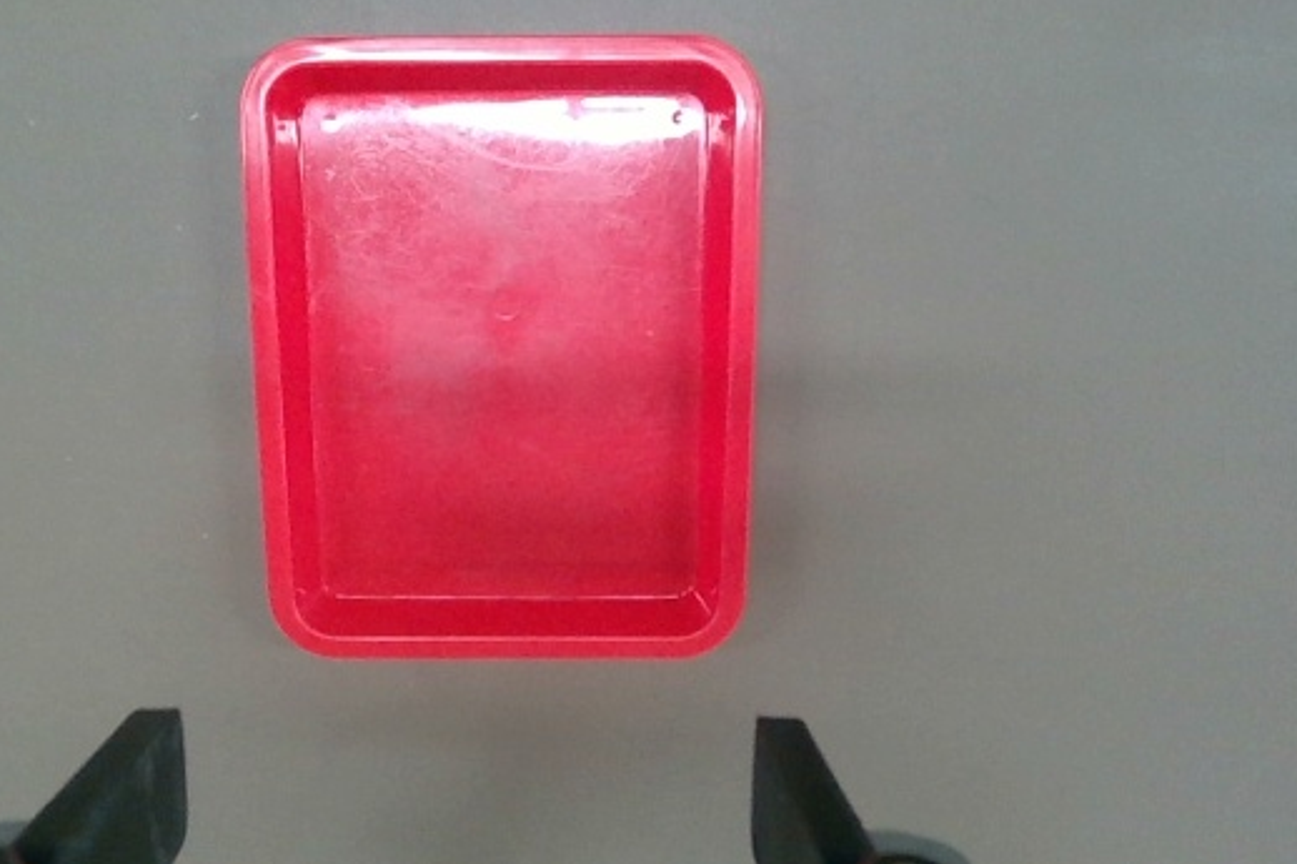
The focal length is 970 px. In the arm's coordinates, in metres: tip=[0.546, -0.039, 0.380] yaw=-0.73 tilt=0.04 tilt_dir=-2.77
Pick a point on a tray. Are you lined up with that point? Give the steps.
Tray: at (499, 346)
Spot straight below the gripper: (529, 385)
Offset right in the picture ≈ -0.016 m
Offset up in the picture ≈ 0.023 m
Picture right, in the arm's axes = (cos(yaw), sin(yaw)) = (cos(-0.73), sin(-0.73)) = (0.745, -0.667)
Picture up, in the arm's axes = (-sin(yaw), cos(yaw)) = (0.667, 0.745)
Move = offset right * picture right + offset up * picture up = -0.016 * (0.745, -0.667) + 0.023 * (0.667, 0.745) = (0.003, 0.028) m
New position = tip + move = (0.546, -0.039) + (0.003, 0.028) = (0.549, -0.011) m
Length of the move = sqrt(0.003^2 + 0.028^2) = 0.028 m
Lined up (within 0.02 m)? 0.028 >= 0.02, so no
